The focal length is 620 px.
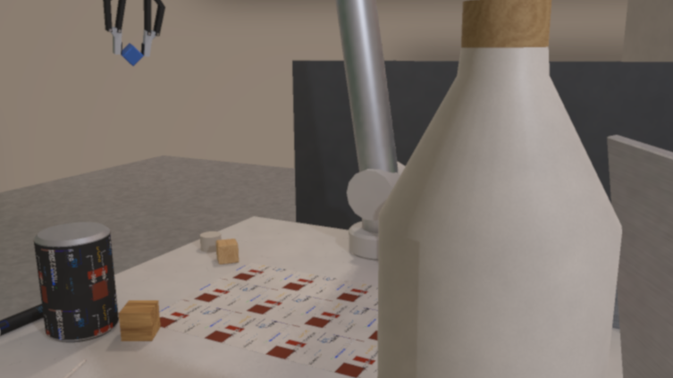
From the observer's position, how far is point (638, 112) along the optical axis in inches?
36.34

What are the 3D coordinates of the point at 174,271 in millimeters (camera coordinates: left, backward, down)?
(218, -834, 111)

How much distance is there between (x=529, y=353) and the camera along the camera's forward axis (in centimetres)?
20.2

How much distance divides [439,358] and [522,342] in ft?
0.093

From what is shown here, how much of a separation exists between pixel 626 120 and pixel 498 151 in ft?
2.711

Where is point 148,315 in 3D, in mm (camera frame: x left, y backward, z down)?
(191, -631, 129)

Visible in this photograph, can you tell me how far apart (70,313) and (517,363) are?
1.765ft

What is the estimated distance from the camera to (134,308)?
639 millimetres

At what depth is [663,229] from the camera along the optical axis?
15.94 inches

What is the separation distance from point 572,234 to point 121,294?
66.4 centimetres

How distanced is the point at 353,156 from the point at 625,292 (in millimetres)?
720

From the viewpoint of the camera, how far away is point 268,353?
2.004 feet

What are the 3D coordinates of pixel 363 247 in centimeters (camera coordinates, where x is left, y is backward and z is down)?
(-3.7, -87.0, 8.1)

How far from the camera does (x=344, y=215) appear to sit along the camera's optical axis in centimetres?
119.6

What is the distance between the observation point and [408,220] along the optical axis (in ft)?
0.706

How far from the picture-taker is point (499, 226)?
0.198 meters

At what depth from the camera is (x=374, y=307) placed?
0.715 meters
